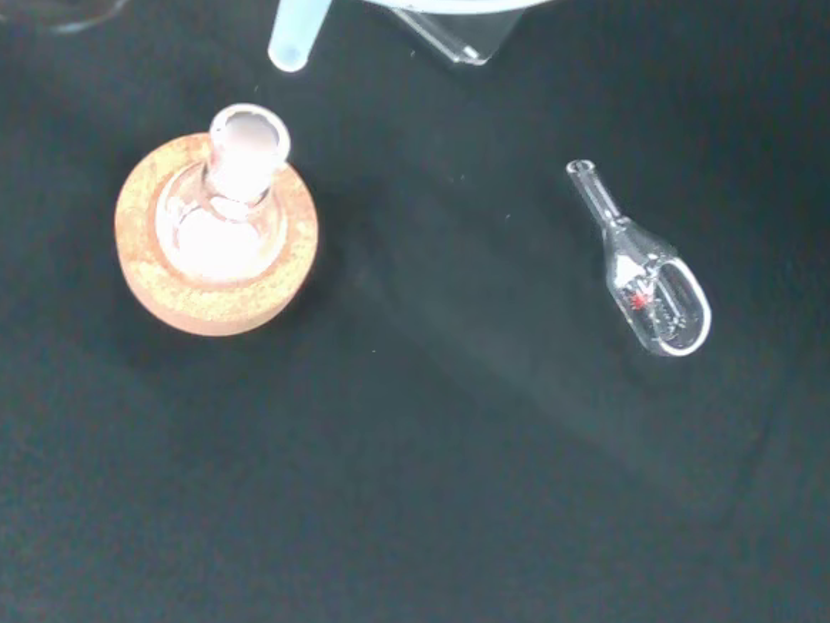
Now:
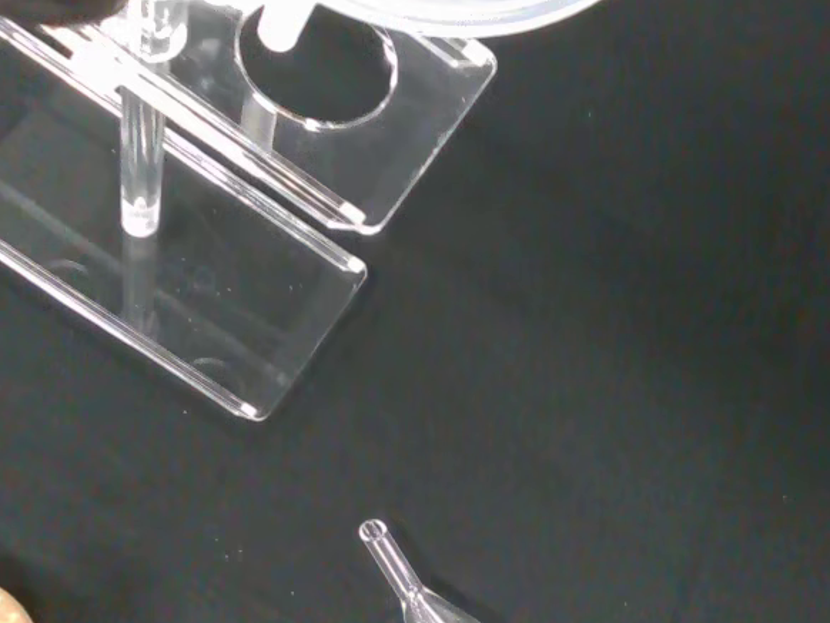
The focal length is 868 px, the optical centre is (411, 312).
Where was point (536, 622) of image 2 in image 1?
[718, 261]
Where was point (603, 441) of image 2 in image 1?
[781, 116]
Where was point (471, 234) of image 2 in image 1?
out of view
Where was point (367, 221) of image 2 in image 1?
out of view
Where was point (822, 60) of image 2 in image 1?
out of view
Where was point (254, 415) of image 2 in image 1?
[476, 58]
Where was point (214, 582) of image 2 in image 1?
[443, 197]
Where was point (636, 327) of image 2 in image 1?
[813, 18]
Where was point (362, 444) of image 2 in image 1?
[565, 97]
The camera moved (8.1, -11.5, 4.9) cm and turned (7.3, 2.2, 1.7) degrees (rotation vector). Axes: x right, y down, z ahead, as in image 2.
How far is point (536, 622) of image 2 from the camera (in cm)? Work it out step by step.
In image 1: (718, 261)
Lens distortion: small
Without the rotation = (718, 261) rotated by (-7.3, -2.2, -1.7) degrees = (681, 363)
Shift in y = 363 - 622 = -259 px
Pixels from centre = 363 - 312 = 51 px
Depth = (focal length * move down - pixels from centre * move ahead) / shift = (868 * (-11.5) - 51 * 4.9) / (-259) = (-9982 - 249.9) / (-259) = -10231.9 / (-259) = 39.5 cm
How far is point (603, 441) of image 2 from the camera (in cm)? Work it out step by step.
In image 1: (781, 116)
Lens distortion: small
Without the rotation = (781, 116) rotated by (-7.3, -2.2, -1.7) degrees = (731, 222)
Shift in y = 222 - 441 = -219 px
Pixels from centre = 222 - 312 = -90 px
Depth = (focal length * move down - pixels from centre * move ahead) / shift = (868 * (-11.5) - (-90) * 4.9) / (-219) = (-9982 - (-441)) / (-219) = -9541 / (-219) = 43.6 cm
